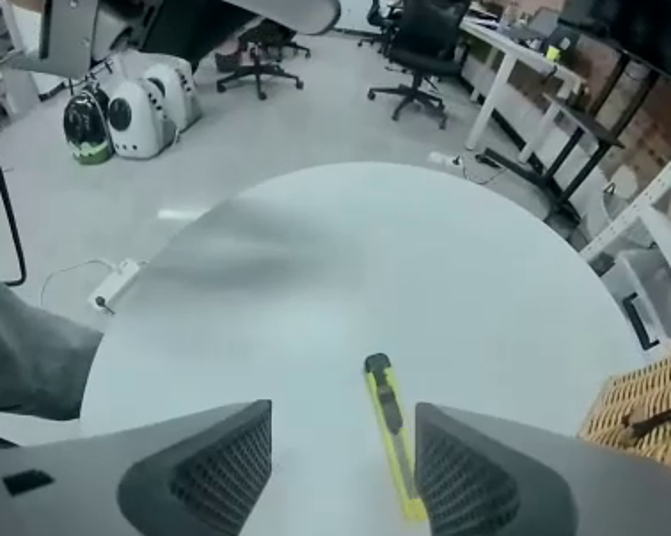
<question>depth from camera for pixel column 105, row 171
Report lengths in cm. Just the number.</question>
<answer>125.4</answer>
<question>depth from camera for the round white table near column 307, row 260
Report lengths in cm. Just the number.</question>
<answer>20.6</answer>
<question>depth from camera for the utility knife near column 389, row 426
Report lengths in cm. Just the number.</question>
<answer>13.8</answer>
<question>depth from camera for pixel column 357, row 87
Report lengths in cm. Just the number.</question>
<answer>217.6</answer>
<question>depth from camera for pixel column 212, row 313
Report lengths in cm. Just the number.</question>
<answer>17.1</answer>
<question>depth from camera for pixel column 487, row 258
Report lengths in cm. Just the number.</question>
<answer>23.2</answer>
